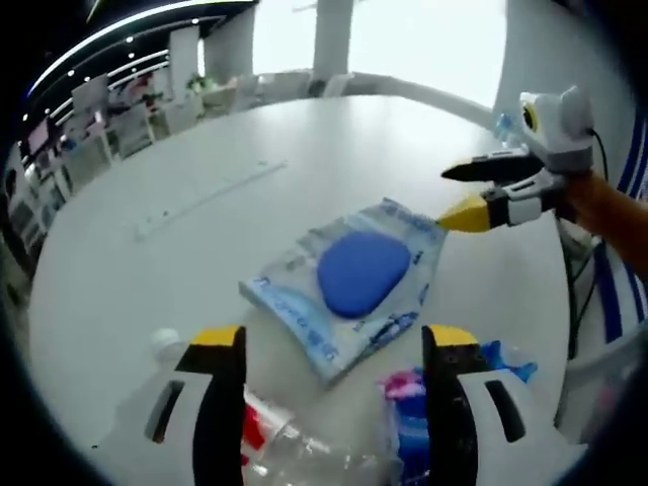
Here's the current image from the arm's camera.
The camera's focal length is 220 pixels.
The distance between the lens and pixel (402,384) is 12.6 cm.
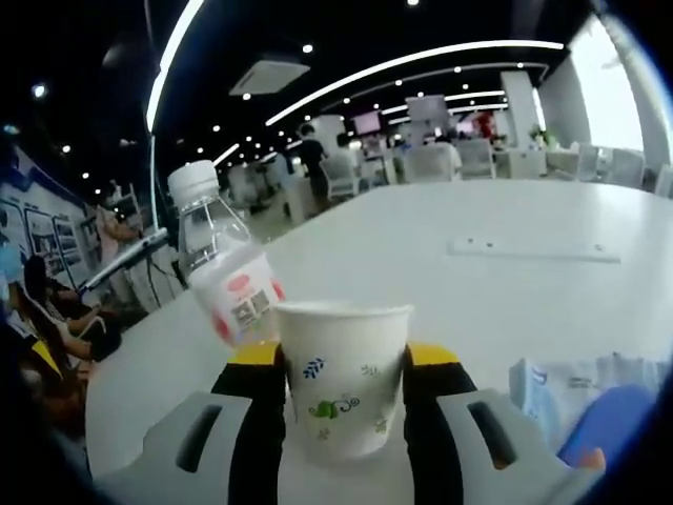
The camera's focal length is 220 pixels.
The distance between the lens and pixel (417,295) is 23.0 cm.
